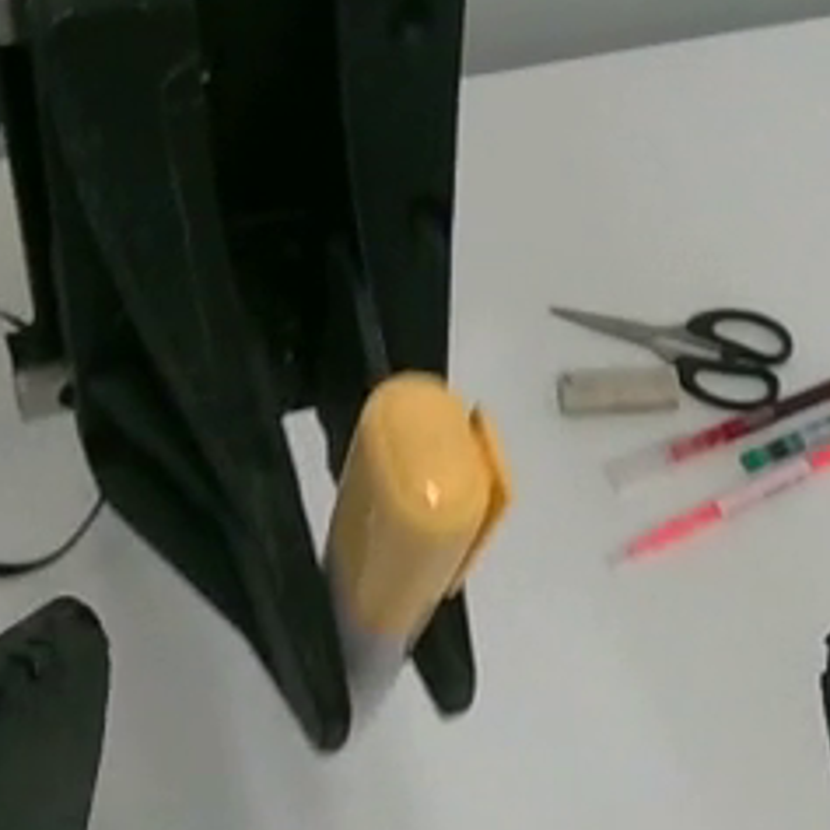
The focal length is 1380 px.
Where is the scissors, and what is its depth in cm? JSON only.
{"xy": [681, 344], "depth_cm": 65.7}
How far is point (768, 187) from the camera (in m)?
0.721
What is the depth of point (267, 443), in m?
0.216
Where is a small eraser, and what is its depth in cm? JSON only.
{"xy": [607, 393], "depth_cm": 63.3}
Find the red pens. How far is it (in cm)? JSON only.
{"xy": [709, 516], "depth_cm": 60.2}
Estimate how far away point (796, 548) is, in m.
0.595
